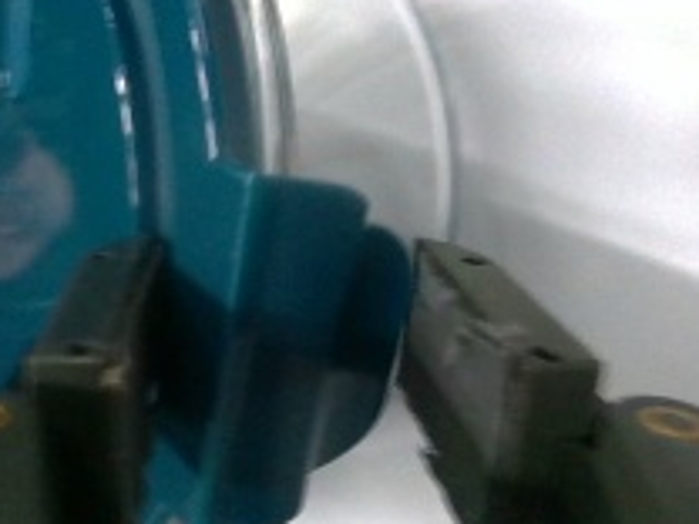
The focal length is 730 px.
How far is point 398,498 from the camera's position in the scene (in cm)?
16.3

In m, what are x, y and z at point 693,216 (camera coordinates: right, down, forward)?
(0.062, -0.008, 0.150)

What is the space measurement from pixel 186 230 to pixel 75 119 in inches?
1.94

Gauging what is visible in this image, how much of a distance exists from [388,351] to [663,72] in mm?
97

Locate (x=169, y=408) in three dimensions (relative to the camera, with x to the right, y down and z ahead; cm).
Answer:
(-2.4, 1.9, 9.3)

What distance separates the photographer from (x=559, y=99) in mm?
174

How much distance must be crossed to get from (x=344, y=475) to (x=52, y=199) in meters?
0.091

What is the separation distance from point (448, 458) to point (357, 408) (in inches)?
0.84

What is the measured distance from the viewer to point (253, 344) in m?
0.087

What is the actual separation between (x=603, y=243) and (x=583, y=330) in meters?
0.018

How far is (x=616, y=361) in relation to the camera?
5.83 inches

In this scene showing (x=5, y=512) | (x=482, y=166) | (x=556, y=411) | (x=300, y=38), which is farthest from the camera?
(x=300, y=38)

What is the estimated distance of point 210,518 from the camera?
3.54 inches

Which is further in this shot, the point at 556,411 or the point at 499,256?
the point at 499,256

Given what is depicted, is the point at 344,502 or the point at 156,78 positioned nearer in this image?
the point at 156,78

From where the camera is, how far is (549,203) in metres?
0.167

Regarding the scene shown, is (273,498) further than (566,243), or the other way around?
(566,243)

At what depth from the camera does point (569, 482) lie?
0.076 metres

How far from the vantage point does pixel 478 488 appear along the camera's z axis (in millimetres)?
79

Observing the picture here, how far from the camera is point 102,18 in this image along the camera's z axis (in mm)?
104

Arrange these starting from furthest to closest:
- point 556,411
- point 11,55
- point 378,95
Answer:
point 378,95, point 11,55, point 556,411

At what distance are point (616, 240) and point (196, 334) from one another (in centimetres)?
9.8

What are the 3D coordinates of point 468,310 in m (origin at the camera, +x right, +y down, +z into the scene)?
(0.013, 0.005, 0.085)
